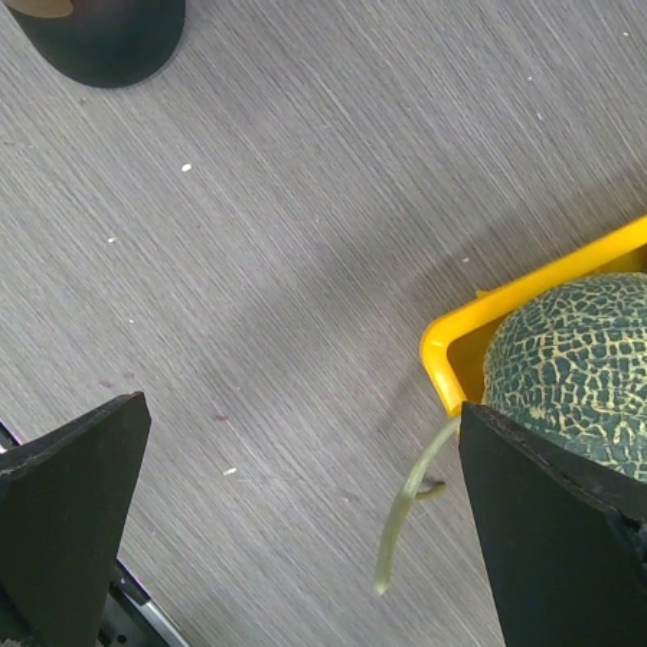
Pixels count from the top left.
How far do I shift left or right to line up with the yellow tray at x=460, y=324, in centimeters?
7.6 cm right, approximately.
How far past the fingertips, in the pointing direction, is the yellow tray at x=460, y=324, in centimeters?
The yellow tray at x=460, y=324: 10.5 cm.
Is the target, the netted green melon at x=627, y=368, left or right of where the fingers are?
Should be right.
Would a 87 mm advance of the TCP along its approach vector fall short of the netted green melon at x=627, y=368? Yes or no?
No
